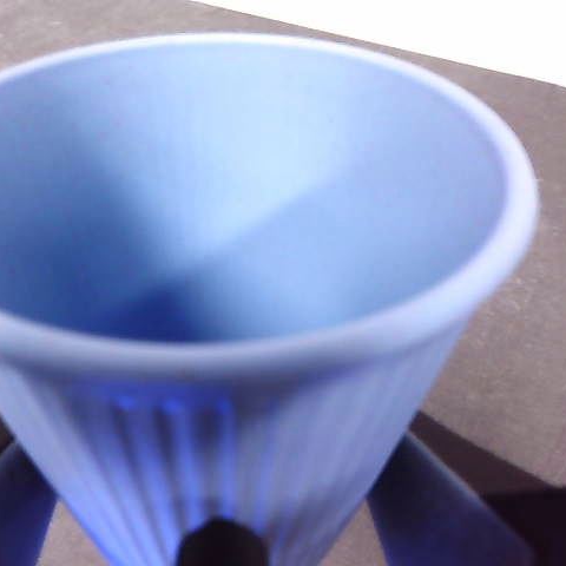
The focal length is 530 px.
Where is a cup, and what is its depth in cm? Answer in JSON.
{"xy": [208, 256], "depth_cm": 12.5}
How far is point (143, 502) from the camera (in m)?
0.068
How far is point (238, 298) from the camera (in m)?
0.129
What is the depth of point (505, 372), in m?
0.418
